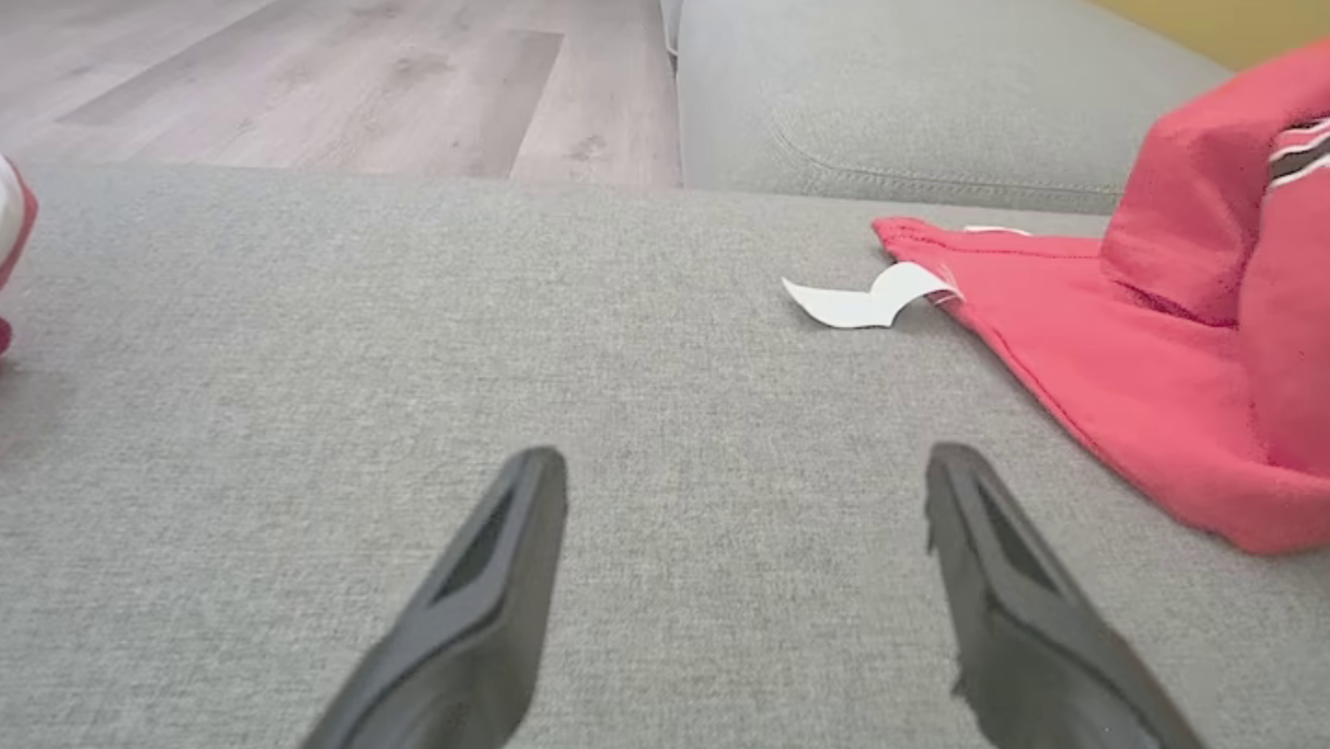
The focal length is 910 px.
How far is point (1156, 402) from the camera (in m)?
0.255
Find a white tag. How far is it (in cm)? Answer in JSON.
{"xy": [836, 307], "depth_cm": 30.7}
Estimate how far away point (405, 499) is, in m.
0.214
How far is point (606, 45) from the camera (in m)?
2.175
